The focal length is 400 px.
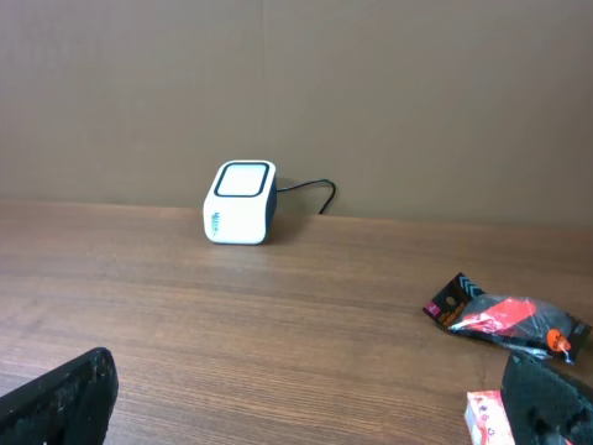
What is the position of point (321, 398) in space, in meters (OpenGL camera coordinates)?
(0.021, -0.141, -0.319)

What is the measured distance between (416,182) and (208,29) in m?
0.38

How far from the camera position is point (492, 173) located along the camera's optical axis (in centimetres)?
57.4

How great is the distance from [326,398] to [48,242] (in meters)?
0.50

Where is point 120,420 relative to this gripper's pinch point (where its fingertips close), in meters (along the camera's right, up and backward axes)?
(-0.139, -0.119, -0.218)

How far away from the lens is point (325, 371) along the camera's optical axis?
0.35m

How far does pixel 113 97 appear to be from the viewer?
66.9 centimetres

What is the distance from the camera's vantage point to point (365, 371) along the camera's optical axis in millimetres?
343

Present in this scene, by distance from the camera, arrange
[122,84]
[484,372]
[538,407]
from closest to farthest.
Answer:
[538,407] → [484,372] → [122,84]

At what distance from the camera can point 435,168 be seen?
1.940ft

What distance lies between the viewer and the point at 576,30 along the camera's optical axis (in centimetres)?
48.3

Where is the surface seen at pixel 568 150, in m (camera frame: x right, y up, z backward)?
(0.378, 0.100, -0.539)

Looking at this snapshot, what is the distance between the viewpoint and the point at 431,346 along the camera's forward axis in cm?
36.4

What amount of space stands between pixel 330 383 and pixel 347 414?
33 mm

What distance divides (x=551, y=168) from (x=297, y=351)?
17.76 inches

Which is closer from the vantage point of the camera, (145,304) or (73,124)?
(145,304)

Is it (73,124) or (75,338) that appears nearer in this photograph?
(75,338)

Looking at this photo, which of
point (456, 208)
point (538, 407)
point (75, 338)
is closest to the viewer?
point (538, 407)

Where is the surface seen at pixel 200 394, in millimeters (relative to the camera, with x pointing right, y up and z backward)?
(-78, -142, -332)

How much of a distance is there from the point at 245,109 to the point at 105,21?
251mm

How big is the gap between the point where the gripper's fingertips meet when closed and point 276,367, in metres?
0.28

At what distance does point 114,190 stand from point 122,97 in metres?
0.17

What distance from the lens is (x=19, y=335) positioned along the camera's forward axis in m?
0.41

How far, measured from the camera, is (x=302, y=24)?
0.56 m

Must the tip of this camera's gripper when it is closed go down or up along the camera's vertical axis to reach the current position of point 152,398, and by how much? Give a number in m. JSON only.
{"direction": "down", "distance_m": 0.110}

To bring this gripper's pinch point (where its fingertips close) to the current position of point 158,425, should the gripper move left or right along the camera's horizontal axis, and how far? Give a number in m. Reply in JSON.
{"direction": "left", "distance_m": 0.108}

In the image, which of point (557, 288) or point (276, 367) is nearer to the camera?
point (276, 367)
